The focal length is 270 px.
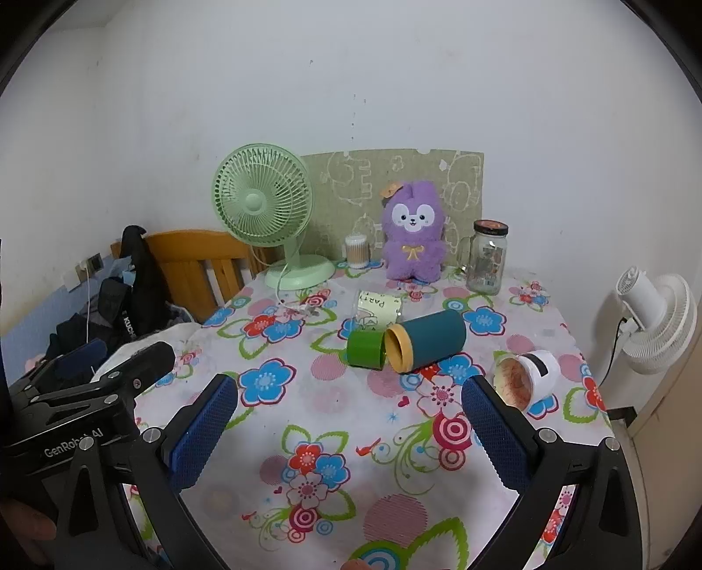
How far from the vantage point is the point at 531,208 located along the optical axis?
513 mm

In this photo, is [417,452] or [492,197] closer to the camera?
[417,452]

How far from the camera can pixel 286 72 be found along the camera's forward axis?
1.592 feet

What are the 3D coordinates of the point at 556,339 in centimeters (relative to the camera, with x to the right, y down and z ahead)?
(35.7, 6.7, 36.2)

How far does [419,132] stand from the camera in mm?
508

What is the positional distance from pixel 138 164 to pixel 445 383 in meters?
1.21

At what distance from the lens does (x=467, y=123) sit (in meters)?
0.46

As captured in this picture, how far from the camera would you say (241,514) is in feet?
0.63

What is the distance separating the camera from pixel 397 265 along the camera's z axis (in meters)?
0.57

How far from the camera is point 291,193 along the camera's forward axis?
1.506ft

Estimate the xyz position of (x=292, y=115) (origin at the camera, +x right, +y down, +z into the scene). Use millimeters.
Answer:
(-139, -460, 549)

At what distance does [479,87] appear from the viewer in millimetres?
406

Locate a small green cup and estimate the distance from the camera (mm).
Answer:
[367, 349], 345 mm

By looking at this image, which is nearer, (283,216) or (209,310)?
(283,216)

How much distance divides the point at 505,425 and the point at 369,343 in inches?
10.88

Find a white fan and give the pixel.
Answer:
(654,316)

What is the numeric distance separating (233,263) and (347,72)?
640 mm

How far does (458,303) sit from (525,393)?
0.24 m

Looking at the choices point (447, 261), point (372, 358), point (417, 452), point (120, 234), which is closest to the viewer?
point (417, 452)
